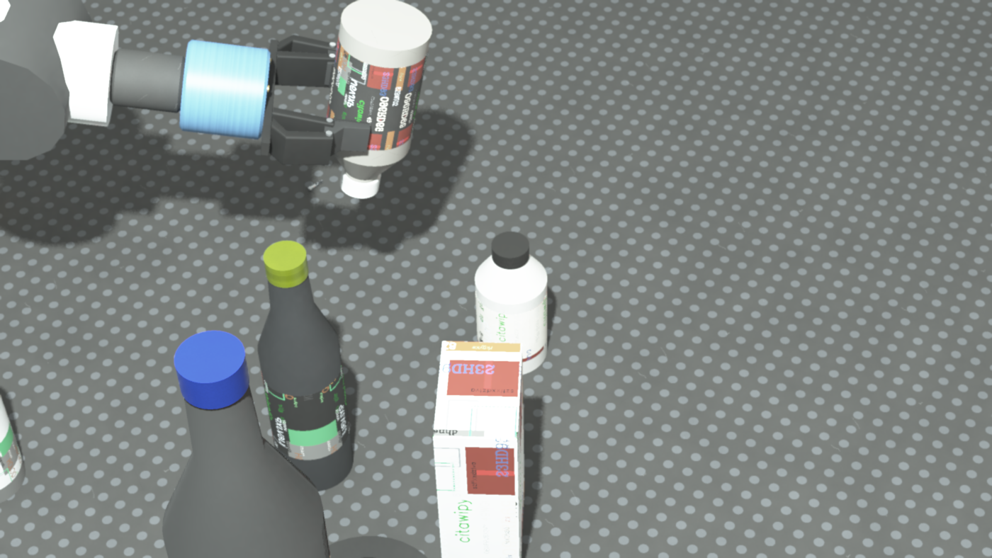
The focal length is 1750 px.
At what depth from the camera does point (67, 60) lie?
1.233 m

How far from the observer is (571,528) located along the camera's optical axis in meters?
1.341

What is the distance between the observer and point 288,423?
131.4 cm

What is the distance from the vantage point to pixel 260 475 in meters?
0.789

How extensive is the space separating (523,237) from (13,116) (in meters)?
0.402

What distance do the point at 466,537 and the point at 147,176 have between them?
551mm

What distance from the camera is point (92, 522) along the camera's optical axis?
1354 mm

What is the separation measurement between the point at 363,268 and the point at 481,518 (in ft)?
1.177

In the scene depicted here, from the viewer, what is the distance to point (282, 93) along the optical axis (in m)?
1.712

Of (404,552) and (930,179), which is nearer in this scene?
(404,552)

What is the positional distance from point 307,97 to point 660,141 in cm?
34.6

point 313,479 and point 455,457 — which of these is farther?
point 313,479

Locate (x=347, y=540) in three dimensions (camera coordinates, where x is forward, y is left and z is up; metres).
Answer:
(1.279, 0.108, -0.191)

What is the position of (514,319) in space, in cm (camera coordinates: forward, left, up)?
(140.1, -1.4, -3.2)

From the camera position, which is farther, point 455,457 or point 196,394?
point 455,457

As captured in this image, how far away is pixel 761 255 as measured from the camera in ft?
5.060

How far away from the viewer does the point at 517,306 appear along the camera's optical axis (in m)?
1.391
